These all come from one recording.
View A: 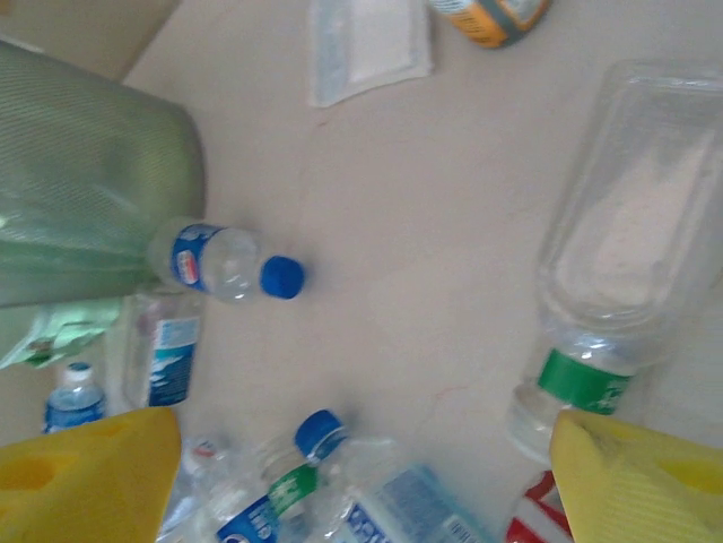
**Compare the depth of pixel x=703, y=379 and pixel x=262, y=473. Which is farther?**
pixel x=262, y=473

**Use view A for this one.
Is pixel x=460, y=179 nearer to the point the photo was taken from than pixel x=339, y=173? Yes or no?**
Yes.

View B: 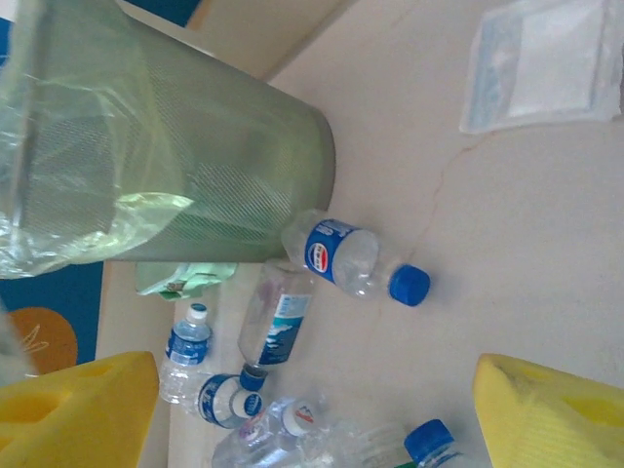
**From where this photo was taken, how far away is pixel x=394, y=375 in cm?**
33.4

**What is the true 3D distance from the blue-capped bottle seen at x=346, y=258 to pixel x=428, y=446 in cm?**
14.7

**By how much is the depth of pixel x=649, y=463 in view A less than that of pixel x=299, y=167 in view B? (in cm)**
33.1

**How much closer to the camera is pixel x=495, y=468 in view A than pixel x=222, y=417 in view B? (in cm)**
21.1

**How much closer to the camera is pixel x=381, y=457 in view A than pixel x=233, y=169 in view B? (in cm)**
8.8

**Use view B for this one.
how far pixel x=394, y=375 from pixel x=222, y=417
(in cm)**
23.8

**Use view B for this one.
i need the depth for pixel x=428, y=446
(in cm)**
25.5

